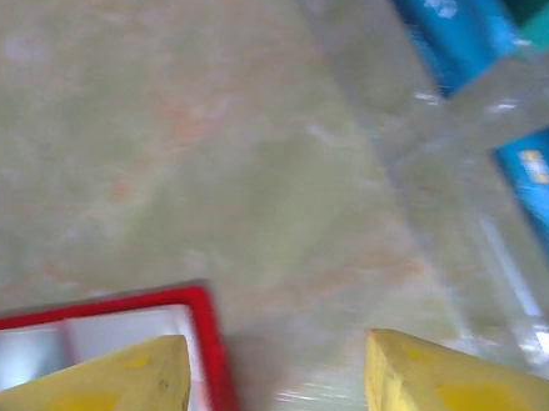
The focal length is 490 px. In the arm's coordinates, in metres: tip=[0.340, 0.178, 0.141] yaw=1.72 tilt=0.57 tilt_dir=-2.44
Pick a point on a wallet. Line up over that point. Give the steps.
Wallet: pixel (201, 315)
Spot straight below the gripper: (369, 258)
Offset right in the image ≈ -0.081 m
Offset up in the image ≈ -0.028 m
Image right, in the arm's axes = (cos(yaw), sin(yaw)) = (cos(1.72), sin(1.72)) = (-0.149, 0.989)
Image up, in the arm's axes = (-sin(yaw), cos(yaw)) = (-0.989, -0.149)
Move = offset right · image right + offset up · image up = -0.081 · (-0.149, 0.989) + (-0.028) · (-0.989, -0.149) = (0.040, -0.076) m
Goal = tip + move = (0.340, 0.178) + (0.040, -0.076) = (0.380, 0.102) m
Distance to move = √(0.040² + (-0.076)²) = 0.086 m
Already lined up (within 0.02 m)? 0.086 ≥ 0.02, so no
